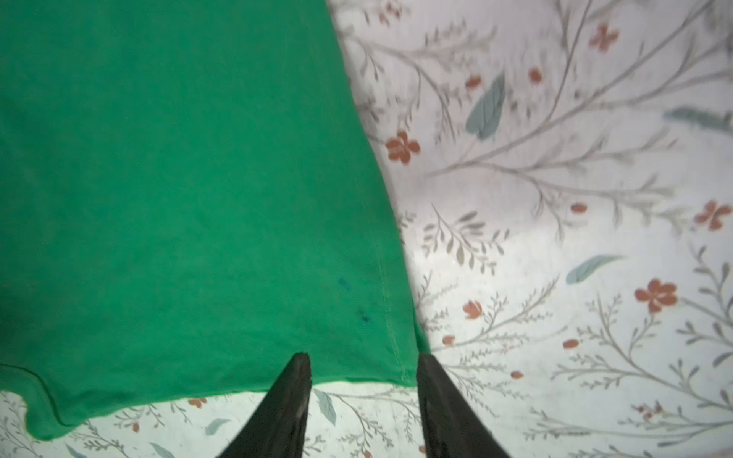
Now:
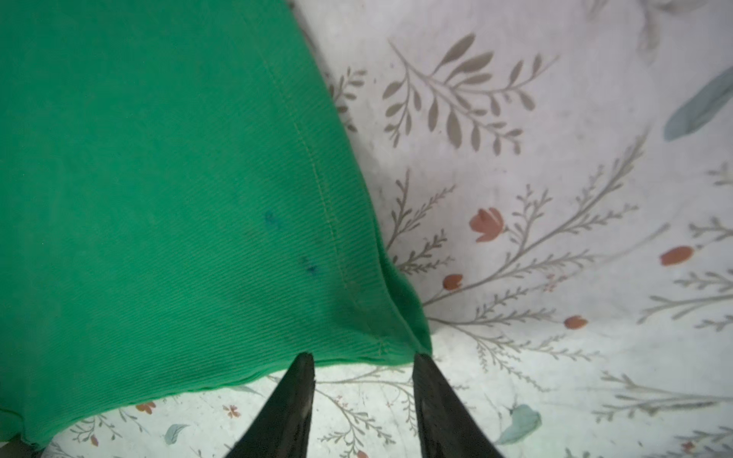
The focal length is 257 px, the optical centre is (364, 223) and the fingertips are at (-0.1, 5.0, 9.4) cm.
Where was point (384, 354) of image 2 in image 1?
[404, 379]
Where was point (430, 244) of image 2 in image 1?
[438, 315]
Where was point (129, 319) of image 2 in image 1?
[213, 332]
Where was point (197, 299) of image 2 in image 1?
[275, 325]
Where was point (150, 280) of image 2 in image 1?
[243, 307]
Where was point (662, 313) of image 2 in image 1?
[563, 375]
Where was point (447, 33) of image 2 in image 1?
[463, 207]
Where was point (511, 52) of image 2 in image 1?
[494, 225]
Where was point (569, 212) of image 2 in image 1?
[517, 310]
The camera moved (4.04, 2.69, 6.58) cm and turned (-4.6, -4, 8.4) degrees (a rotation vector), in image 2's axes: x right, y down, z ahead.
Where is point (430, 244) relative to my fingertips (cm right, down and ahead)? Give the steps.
Match in image 1: (438, 315)
Lens distortion: small
Corrected for the turn = (438, 315) rotated by (4.6, 4, -8.4) degrees = (467, 281)
Parallax in x = 467 - 430 = 37 px
Pixels from centre = 467 - 364 = 103 px
Depth = (focal length × move right - pixels from centre × move ahead) / parallax = (257 × 4.04 - 103 × 6.58) / 37 = (1038.28 - 677.74) / 37 = 360.54 / 37 = 9.7 cm
Right of the camera = (x - centre x) × depth / focal length = (430 - 364) × 9.7 / 257 = 2.5 cm
Down from the camera = (y - centre y) × depth / focal length = (244 - 223) × 9.7 / 257 = 0.8 cm
Offset = (right, down, depth) - fingertips = (2.5, 0.8, 9.7) - (-0.1, 5.0, 9.4) = (2.6, -4.2, 0.3) cm
Between the fingers? no
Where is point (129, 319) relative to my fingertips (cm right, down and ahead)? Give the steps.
Match in image 1: (213, 332)
Lens distortion: small
Corrected for the turn = (213, 332) rotated by (4.6, 4, -8.4) degrees = (255, 323)
Parallax in x = 255 - 129 = 126 px
Pixels from centre = 255 - 364 = -109 px
Depth = (focal length × move right - pixels from centre × move ahead) / parallax = (257 × 4.04 - (-109) × 6.58) / 126 = (1038.28 - (-717.22)) / 126 = 1755.5 / 126 = 13.9 cm
Right of the camera ≈ -12.7 cm
Down from the camera ≈ 4.9 cm
Offset = (right, down, depth) - fingertips = (-12.7, 4.9, 13.9) - (-0.1, 5.0, 9.4) = (-12.6, -0.1, 4.5) cm
Between the fingers? no
